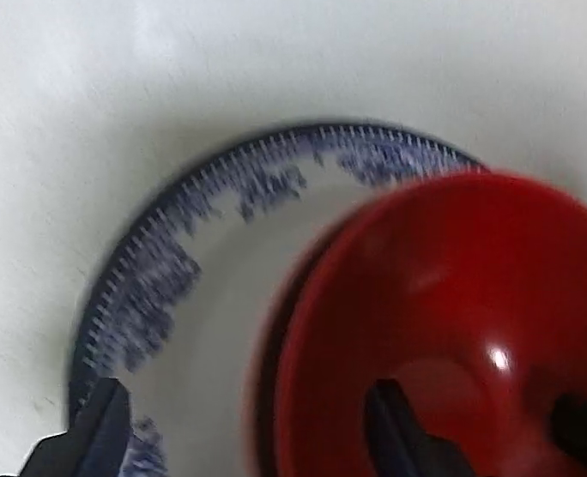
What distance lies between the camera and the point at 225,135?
22.0 centimetres

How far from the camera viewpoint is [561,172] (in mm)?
268

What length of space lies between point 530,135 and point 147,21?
21.2 cm

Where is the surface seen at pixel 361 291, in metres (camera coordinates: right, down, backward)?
(0.017, 0.013, -0.134)

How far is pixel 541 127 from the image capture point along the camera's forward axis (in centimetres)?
27.7

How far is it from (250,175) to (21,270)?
3.62 inches

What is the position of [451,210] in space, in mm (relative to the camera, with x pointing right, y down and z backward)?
(41, -7, -132)

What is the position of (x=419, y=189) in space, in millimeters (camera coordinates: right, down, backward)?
(29, -12, -121)

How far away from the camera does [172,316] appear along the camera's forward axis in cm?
16.5

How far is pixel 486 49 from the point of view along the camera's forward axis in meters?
0.290

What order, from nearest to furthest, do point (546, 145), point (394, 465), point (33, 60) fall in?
point (394, 465), point (33, 60), point (546, 145)

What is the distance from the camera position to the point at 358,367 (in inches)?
5.51

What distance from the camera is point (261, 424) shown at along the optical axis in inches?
3.93

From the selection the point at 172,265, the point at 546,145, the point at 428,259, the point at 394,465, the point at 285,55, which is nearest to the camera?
the point at 394,465

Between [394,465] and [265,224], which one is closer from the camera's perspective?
[394,465]

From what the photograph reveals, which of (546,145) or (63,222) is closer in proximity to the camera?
(63,222)

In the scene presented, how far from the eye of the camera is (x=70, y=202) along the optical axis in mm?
191

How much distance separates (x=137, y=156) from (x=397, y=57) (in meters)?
0.147

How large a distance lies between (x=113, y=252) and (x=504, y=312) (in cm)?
12.3

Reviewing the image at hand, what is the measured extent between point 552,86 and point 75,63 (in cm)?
27.5

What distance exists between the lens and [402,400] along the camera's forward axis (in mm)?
104

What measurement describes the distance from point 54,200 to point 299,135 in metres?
0.098

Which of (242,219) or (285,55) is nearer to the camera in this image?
(242,219)
